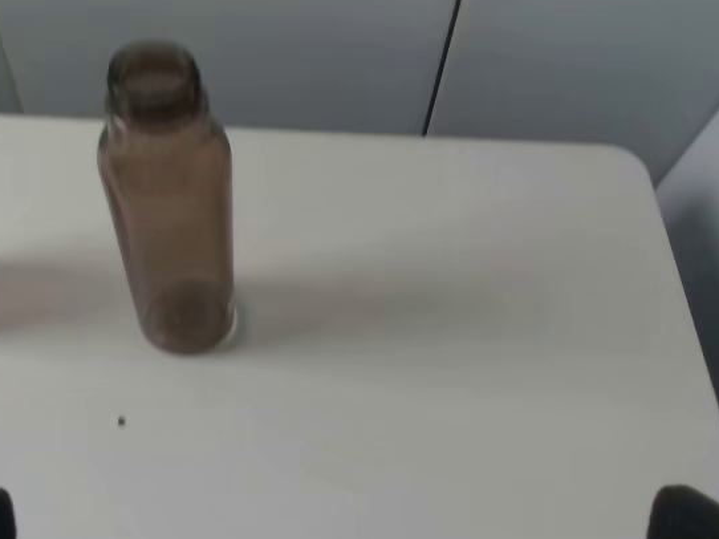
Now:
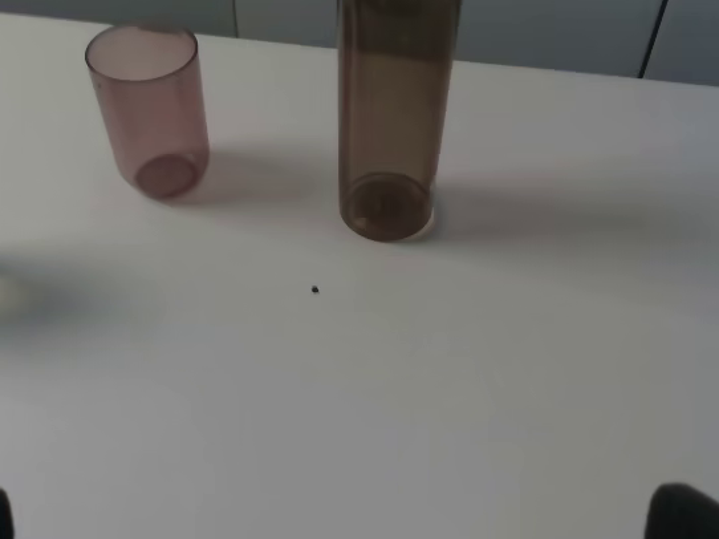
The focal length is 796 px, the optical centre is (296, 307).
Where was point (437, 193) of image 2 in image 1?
[236, 289]
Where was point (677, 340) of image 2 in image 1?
[465, 429]
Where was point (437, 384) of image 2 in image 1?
[255, 516]
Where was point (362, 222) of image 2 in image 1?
[164, 336]
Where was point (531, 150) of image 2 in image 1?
[322, 224]
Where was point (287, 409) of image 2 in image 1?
out of view
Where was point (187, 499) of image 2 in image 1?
out of view
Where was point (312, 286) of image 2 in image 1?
[118, 416]
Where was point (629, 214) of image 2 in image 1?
[417, 290]
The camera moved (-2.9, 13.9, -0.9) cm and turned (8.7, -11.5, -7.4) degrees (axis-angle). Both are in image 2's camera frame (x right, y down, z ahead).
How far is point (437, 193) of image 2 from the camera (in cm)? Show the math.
Match in image 1: (236, 289)
Lens distortion: small
With the camera's turn undone = (236, 289) rotated by (-8.7, 11.5, 7.4) degrees = (391, 413)
Disparity in y = 413 - 193 = 220 px
Pixels from centre = 413 - 307 = 106 px
Depth = (focal length × move down - pixels from centre × move ahead) / disparity = (796 × 13.9 - 106 × (-0.9)) / 220 = (11064.4 - (-95.4)) / 220 = 11159.8 / 220 = 50.7 cm
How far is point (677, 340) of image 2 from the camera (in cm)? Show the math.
Match in image 1: (465, 429)
Lens distortion: small
With the camera's turn undone = (465, 429) rotated by (-8.7, 11.5, 7.4) degrees = (624, 604)
Disparity in y = 604 - 340 = 264 px
Pixels from centre = 604 - 307 = 297 px
Depth = (focal length × move down - pixels from centre × move ahead) / disparity = (796 × 13.9 - 297 × (-0.9)) / 264 = (11064.4 - (-267.3)) / 264 = 11331.7 / 264 = 42.9 cm
